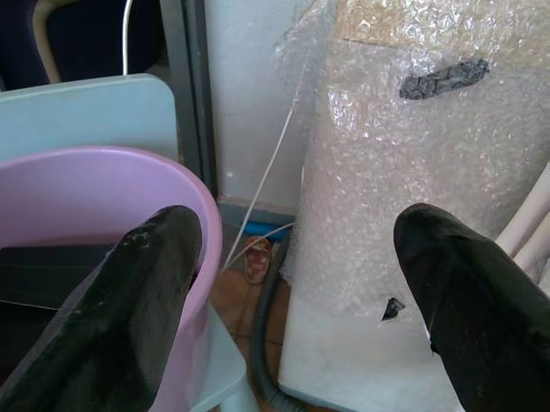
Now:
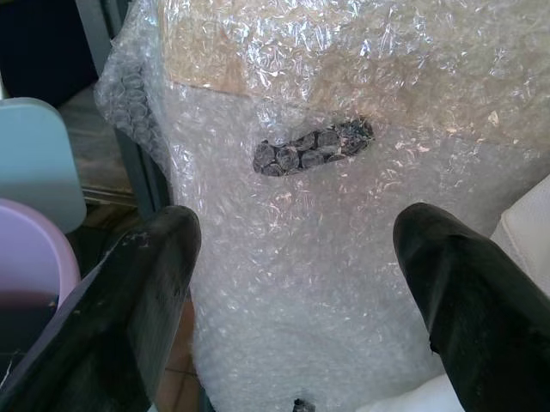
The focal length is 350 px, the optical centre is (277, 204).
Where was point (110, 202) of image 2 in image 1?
hidden
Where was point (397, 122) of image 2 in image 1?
[506, 57]
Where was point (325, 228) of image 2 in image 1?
[442, 141]
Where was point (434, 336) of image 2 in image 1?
on the gripper
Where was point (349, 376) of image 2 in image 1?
hidden
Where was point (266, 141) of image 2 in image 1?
[412, 75]
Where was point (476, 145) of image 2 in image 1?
out of view
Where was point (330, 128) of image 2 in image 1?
[458, 65]
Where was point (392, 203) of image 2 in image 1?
[493, 120]
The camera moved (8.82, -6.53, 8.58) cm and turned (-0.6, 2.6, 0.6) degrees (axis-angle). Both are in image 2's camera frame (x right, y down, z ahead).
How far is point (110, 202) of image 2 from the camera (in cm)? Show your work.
Match in image 1: hidden, so can't triangulate
Depth by eye ≈ 108.1 cm
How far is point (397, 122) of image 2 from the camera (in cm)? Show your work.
Match in image 1: (506, 57)
Lens distortion: small
Corrected for the turn = (506, 57) rotated by (0.6, -2.6, -0.6) degrees = (483, 55)
Parallax in x = 483 - 397 = 86 px
Pixels from centre = 483 - 277 = 206 px
Depth = (focal length · move right - pixels from centre · move ahead) / parallax = (350 · 8.82 - 206 · 8.58) / 86 = (3087 - 1767.48) / 86 = 1319.52 / 86 = 15.3 cm
